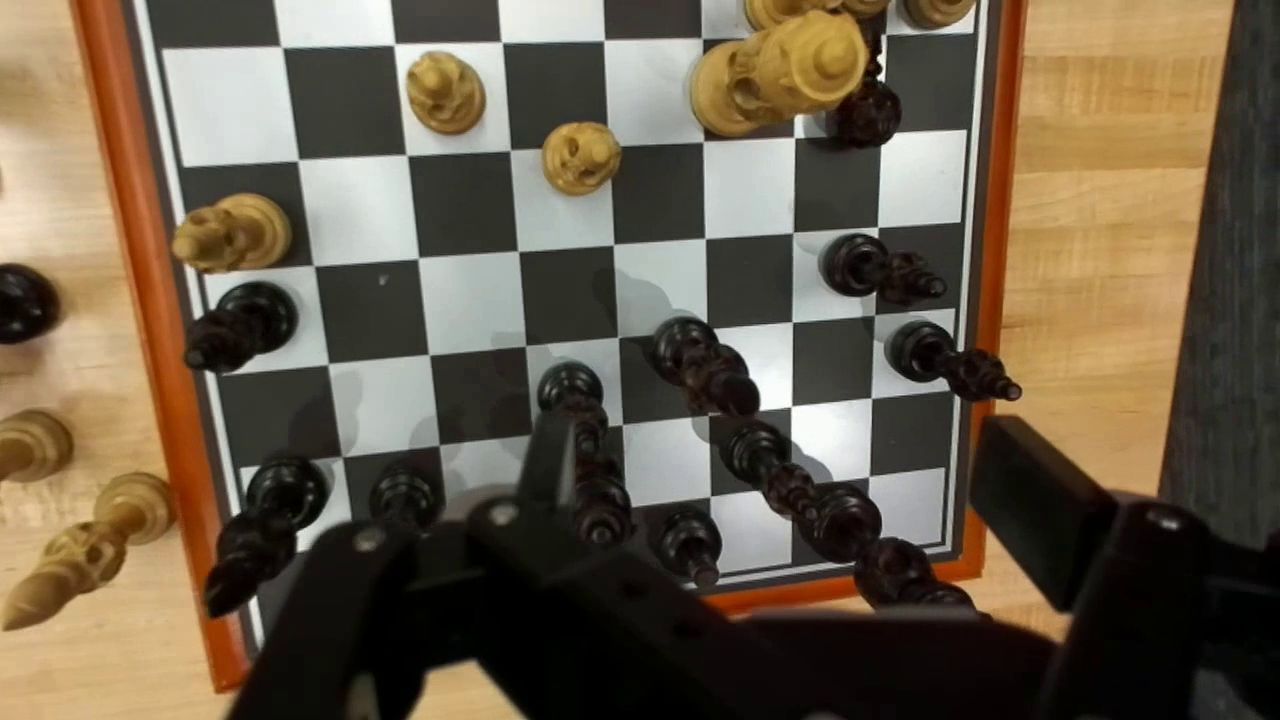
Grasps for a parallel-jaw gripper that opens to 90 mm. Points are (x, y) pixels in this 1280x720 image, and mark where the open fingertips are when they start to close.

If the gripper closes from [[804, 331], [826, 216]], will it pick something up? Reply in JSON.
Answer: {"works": false, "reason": "misses"}

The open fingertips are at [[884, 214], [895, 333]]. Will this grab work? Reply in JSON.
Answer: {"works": true}

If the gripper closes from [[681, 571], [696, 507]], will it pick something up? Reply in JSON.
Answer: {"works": true}

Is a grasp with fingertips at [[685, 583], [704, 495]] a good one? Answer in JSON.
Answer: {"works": true}

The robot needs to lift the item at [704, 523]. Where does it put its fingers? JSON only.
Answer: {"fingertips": [[681, 499], [698, 580]]}

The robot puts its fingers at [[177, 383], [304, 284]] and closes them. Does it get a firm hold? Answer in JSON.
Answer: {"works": true}

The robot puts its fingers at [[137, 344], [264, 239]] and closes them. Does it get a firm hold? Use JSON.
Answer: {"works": false, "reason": "slips"}

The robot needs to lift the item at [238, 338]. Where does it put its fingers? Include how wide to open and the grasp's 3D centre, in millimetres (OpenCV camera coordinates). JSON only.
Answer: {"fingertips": [[149, 290], [314, 371]], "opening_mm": 57, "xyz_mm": [-139, -10, 251]}

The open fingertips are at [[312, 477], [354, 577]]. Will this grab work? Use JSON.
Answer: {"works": false, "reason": "misses"}

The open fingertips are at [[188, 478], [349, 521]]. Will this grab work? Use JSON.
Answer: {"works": false, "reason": "misses"}

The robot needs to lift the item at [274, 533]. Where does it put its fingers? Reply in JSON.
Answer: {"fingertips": [[238, 499], [267, 607]]}

